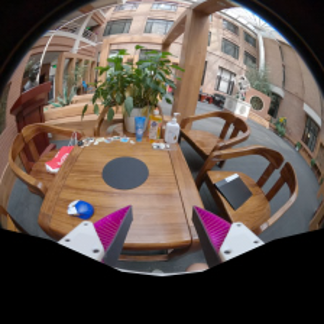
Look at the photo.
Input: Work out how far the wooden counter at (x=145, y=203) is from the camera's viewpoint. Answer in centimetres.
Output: 44.4 cm
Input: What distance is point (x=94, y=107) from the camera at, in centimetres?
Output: 108.2 cm
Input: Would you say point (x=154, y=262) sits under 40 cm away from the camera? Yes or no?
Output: No
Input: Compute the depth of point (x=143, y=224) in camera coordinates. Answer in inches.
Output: 14.7 in
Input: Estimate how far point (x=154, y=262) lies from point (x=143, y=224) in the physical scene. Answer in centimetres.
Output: 63.2 cm
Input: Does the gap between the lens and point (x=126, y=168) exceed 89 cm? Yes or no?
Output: No
